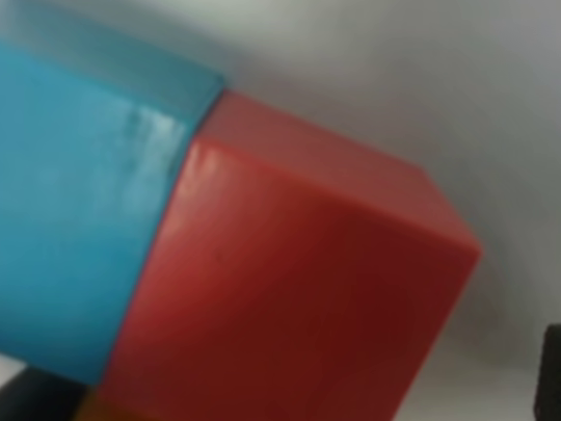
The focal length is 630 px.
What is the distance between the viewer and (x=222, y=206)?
0.287 feet

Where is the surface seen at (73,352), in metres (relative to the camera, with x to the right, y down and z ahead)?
(-0.031, 0.021, 0.095)

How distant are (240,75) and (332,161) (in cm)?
3.3

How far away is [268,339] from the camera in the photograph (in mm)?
93

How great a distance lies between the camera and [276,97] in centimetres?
12.5

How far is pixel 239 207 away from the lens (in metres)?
0.09

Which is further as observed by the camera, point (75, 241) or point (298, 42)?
point (298, 42)

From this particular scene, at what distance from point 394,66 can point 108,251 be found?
2.56 inches

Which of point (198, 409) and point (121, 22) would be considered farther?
point (121, 22)

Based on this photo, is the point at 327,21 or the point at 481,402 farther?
the point at 481,402

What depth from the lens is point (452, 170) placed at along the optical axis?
127 mm

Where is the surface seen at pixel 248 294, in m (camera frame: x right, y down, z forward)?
(-0.005, 0.012, 0.091)

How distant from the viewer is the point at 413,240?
0.289 feet

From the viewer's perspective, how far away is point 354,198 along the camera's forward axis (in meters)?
0.09

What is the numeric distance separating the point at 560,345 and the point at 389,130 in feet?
0.16

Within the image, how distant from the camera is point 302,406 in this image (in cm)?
9.6

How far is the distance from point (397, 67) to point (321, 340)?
57mm

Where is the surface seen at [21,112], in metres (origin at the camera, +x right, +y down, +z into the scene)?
(-0.035, -0.013, 0.086)

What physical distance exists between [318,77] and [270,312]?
0.05 metres

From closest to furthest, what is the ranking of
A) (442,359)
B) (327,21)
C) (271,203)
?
(271,203) → (327,21) → (442,359)

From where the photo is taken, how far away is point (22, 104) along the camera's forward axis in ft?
0.28

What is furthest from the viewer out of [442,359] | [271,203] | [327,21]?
[442,359]
